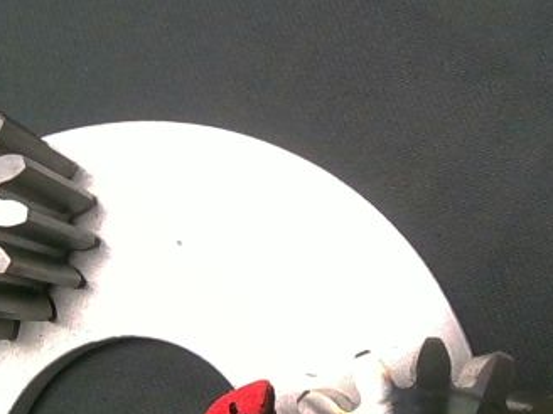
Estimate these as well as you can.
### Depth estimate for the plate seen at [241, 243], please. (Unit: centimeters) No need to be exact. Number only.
13

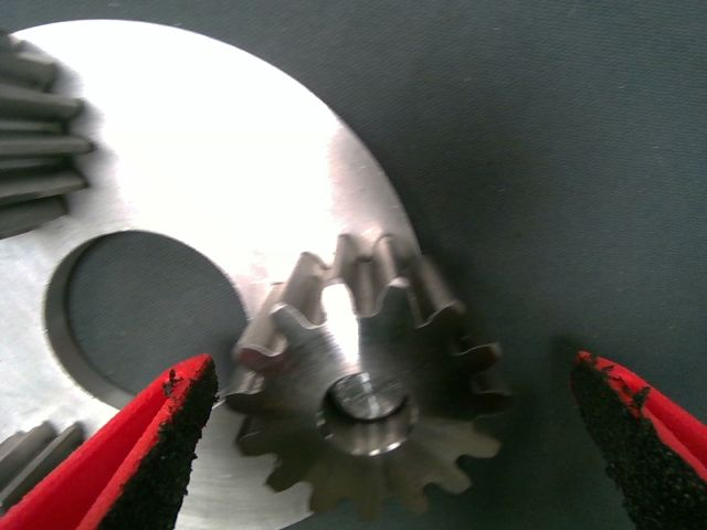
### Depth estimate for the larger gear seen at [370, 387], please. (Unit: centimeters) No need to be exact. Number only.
8

